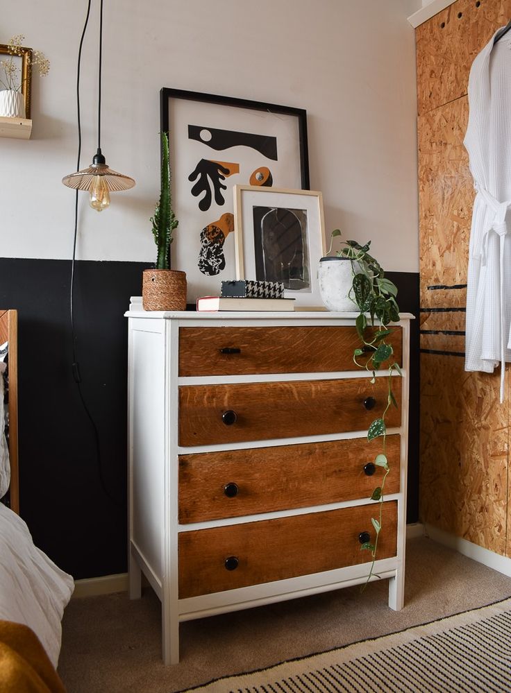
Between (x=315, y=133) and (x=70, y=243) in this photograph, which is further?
(x=315, y=133)

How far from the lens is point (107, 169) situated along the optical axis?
1870 millimetres

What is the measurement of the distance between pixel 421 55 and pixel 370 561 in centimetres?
212

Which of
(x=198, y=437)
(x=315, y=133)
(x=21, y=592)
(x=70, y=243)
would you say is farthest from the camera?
(x=315, y=133)

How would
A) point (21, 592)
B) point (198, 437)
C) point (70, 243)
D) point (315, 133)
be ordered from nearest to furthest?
1. point (21, 592)
2. point (198, 437)
3. point (70, 243)
4. point (315, 133)

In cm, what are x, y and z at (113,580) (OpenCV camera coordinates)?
(-52, 85, 211)

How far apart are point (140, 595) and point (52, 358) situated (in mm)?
906

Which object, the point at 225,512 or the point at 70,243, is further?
the point at 70,243

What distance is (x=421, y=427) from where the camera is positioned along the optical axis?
266 centimetres

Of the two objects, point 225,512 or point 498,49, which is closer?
point 225,512

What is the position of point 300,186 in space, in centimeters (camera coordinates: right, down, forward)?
(18, -64, 233)

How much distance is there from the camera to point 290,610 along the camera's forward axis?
199 cm

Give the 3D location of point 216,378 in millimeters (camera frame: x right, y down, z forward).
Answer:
(-111, 92, 1678)

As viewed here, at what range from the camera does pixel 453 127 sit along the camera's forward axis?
243cm

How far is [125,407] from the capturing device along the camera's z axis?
2.12 m

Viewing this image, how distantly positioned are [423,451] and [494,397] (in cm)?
49

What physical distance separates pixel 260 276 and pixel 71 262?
67 cm

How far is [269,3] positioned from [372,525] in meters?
2.02

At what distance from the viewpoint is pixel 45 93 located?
197 centimetres

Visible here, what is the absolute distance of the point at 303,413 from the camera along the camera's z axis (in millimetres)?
1794

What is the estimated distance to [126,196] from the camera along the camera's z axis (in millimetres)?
2090

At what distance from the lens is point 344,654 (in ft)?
5.67

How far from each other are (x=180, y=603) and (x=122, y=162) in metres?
1.48
